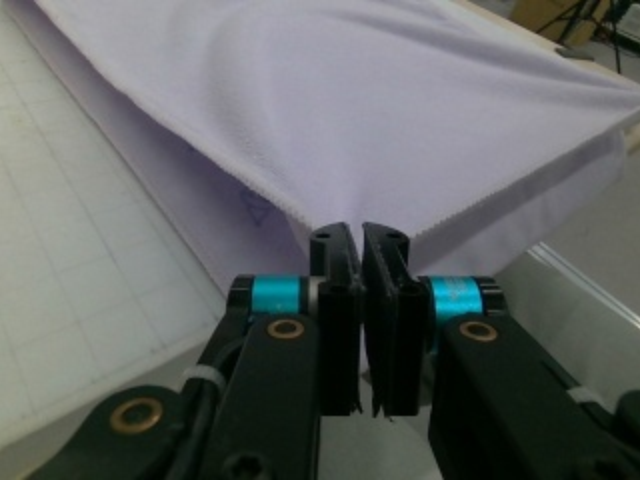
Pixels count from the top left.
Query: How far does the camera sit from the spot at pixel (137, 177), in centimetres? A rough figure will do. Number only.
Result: 20
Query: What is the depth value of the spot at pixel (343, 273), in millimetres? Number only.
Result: 86
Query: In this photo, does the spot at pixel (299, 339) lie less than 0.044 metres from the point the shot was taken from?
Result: no
